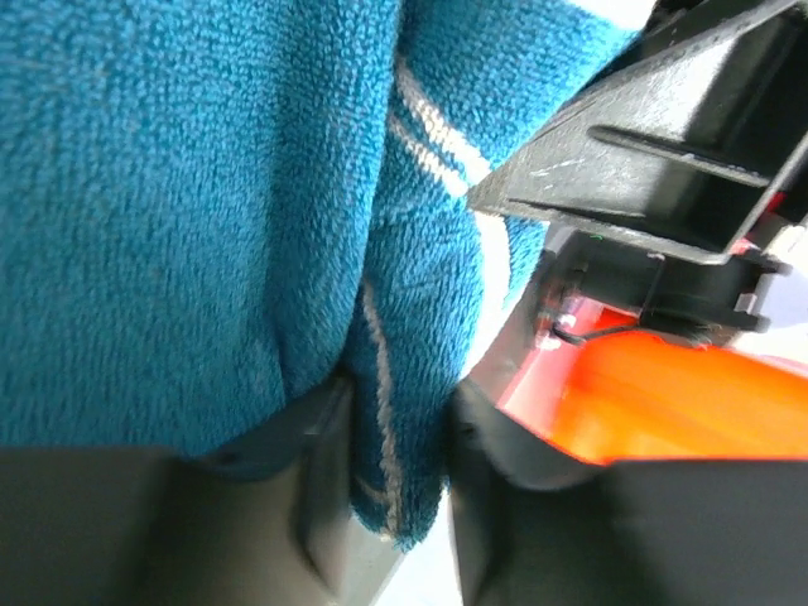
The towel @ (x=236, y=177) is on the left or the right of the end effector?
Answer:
left
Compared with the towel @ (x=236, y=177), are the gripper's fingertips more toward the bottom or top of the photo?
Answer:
bottom
